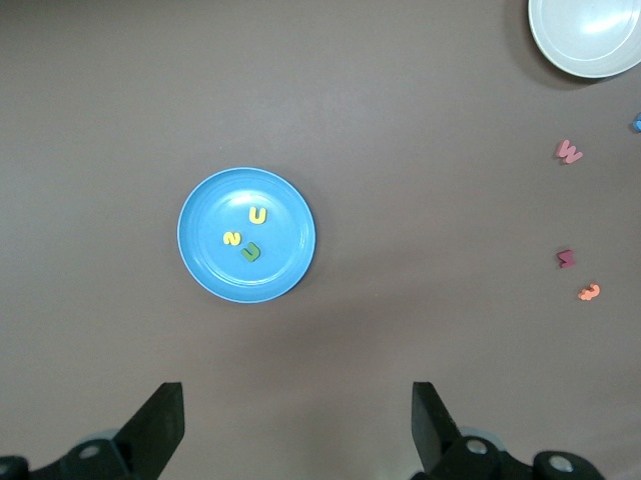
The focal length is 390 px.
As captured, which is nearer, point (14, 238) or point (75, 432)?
point (14, 238)

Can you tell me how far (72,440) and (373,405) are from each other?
1.620 ft

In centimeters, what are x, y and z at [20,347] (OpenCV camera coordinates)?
(-47.5, 16.2, 60.2)

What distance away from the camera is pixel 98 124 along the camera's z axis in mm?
551

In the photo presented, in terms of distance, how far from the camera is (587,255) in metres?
0.591

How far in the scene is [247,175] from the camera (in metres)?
0.550

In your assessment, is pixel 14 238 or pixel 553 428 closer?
pixel 14 238

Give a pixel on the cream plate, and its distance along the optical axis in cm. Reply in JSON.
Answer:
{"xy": [586, 40], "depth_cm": 53.8}

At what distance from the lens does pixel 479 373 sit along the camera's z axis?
24.37 inches

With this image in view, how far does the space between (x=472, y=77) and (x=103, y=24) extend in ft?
1.702

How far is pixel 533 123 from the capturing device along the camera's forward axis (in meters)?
0.560

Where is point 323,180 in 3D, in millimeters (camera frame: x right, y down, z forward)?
(-1, -94, 568)

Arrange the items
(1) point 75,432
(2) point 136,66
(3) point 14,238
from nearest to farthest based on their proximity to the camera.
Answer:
(2) point 136,66, (3) point 14,238, (1) point 75,432

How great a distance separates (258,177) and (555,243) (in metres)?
0.456

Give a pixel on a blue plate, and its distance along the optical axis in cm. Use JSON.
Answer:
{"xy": [206, 259], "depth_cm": 57.6}

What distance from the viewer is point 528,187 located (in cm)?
57.4

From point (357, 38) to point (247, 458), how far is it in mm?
672

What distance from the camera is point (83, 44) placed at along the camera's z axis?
1.751ft

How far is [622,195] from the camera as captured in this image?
57.8 centimetres
